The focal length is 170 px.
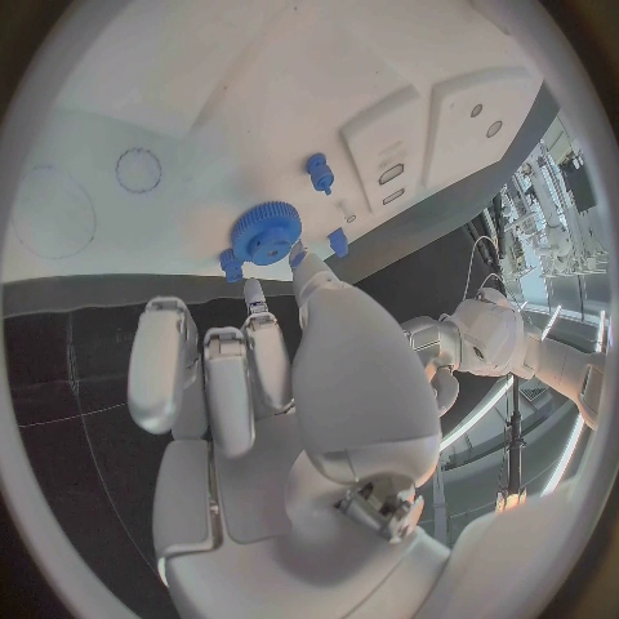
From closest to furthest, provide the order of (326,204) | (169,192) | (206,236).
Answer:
(169,192), (206,236), (326,204)

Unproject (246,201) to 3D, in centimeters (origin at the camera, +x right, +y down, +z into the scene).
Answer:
(-3.9, -6.0, 10.9)

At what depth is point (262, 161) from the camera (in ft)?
0.278

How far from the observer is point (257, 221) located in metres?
0.116

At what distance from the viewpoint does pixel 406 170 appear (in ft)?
0.387

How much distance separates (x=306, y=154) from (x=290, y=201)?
0.131 ft

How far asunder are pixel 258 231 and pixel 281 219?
1.9 centimetres

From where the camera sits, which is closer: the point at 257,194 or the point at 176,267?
the point at 257,194

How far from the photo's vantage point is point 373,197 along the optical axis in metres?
0.146

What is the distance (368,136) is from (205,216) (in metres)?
0.113

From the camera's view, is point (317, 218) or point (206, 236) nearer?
point (206, 236)

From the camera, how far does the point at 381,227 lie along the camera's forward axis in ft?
0.788

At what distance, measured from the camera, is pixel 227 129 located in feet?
0.192

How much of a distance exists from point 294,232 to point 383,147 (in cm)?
8.8

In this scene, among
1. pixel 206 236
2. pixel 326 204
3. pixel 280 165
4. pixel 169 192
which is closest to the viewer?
pixel 169 192

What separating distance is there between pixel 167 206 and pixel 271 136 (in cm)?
6.9

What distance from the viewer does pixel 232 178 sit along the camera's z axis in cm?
8.6

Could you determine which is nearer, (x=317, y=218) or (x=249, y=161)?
(x=249, y=161)

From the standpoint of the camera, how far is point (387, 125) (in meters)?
0.075

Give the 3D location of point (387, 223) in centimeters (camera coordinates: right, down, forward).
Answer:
(12.8, -10.5, 23.5)

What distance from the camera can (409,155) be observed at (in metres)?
0.102

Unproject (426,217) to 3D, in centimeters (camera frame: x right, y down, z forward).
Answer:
(22.6, -13.6, 25.6)

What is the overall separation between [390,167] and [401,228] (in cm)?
20.2
